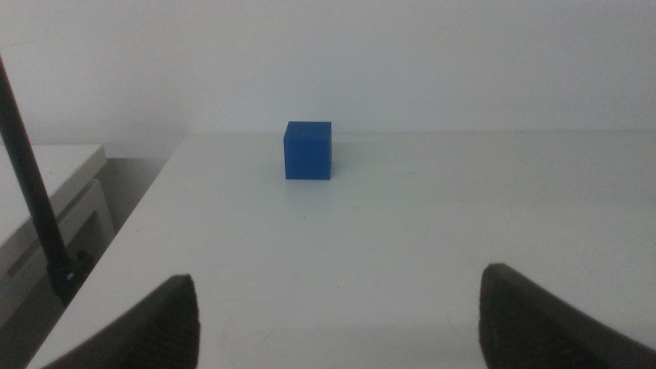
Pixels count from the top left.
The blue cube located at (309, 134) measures 0.05 m across.
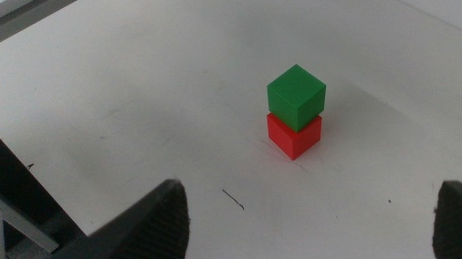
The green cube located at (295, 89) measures 0.07 m across.
